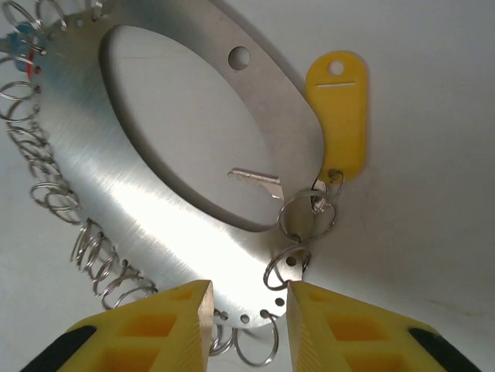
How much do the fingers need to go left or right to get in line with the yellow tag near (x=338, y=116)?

Right by 3.3 centimetres.

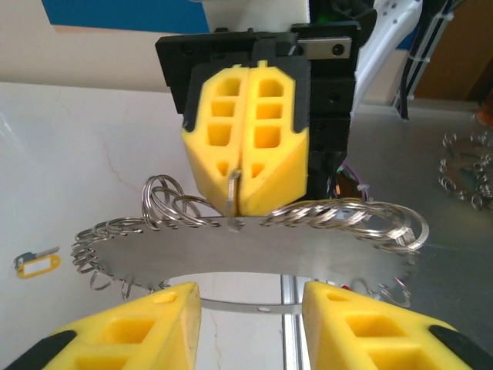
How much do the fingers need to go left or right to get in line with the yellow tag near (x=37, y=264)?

Left by 27.9 centimetres.

